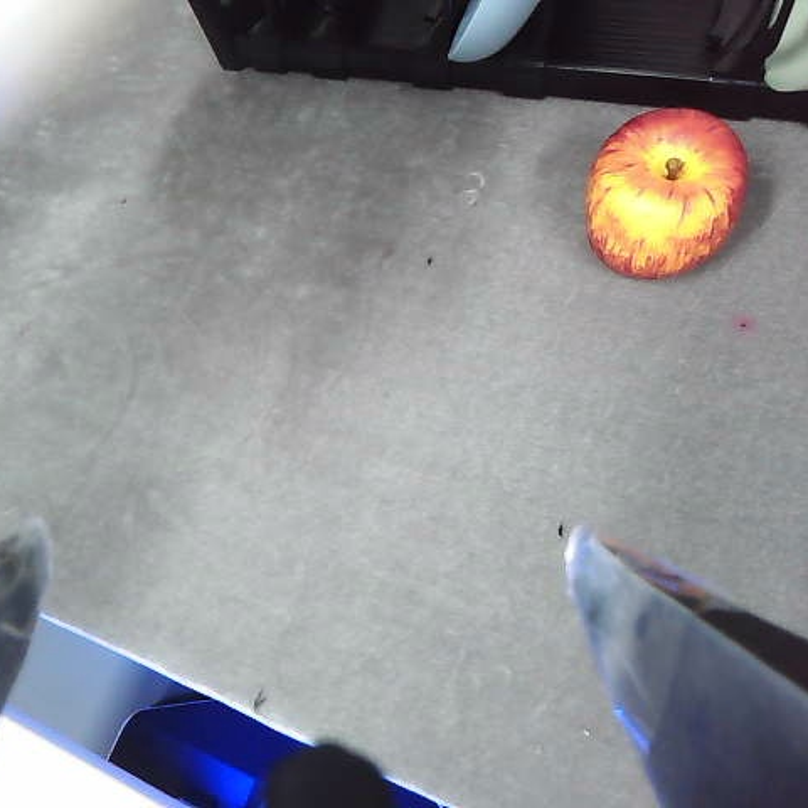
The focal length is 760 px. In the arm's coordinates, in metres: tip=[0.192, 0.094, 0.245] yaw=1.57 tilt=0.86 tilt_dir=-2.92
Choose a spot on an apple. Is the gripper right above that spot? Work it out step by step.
Apple: at (667, 189)
Spot straight below the gripper: (439, 689)
Offset right in the picture ≈ 0.118 m
Offset up in the picture ≈ 0.196 m
Picture right, in the arm's axes = (cos(yaw), sin(yaw)) = (cos(1.57), sin(1.57)) = (0.001, 1.000)
Picture up, in the arm's axes = (-sin(yaw), cos(yaw)) = (-1.000, 0.001)
Move = offset right × picture right + offset up × picture up = 0.118 × (0.001, 1.000) + 0.196 × (-1.000, 0.001) = (-0.196, 0.118) m
New position = tip + move = (0.192, 0.094) + (-0.196, 0.118) = (-0.004, 0.212) m
Length of the move = √((-0.196)² + 0.118²) = 0.229 m
Lined up (within 0.02 m)? 0.229 ≥ 0.02, so no
